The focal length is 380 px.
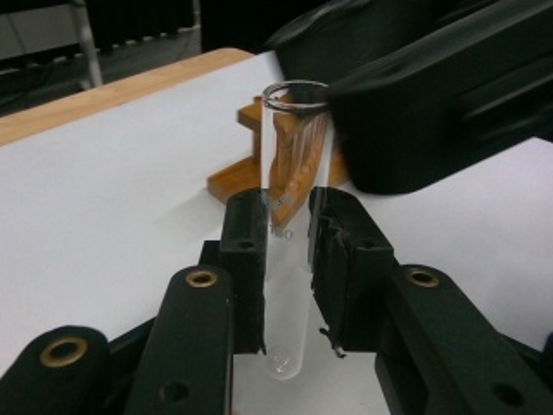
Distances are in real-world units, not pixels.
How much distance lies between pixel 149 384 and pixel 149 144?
327 mm

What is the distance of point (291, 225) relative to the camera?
86 mm

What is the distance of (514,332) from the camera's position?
23.3cm

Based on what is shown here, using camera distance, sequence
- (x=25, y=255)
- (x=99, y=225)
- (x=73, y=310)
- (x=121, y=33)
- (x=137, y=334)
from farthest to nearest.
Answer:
(x=121, y=33)
(x=99, y=225)
(x=25, y=255)
(x=73, y=310)
(x=137, y=334)

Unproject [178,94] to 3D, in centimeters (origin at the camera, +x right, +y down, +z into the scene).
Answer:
(-11.5, -13.2, 43.1)

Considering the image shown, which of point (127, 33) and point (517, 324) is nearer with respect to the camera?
point (517, 324)

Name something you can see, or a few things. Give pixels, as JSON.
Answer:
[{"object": "empty glass test tube", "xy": [291, 215]}]

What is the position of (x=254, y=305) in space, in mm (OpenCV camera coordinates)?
(-5, 21, 82)

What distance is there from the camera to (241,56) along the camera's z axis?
0.590m

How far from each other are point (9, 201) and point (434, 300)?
311 millimetres

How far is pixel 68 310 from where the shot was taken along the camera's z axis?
21.0 cm

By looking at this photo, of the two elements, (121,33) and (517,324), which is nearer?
(517,324)

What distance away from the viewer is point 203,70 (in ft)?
1.769

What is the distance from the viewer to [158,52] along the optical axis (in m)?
2.176

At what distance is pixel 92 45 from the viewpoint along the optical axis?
5.042ft

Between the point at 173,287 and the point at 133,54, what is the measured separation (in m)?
2.395

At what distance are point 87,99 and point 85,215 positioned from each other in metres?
0.241

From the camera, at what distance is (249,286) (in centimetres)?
7.9
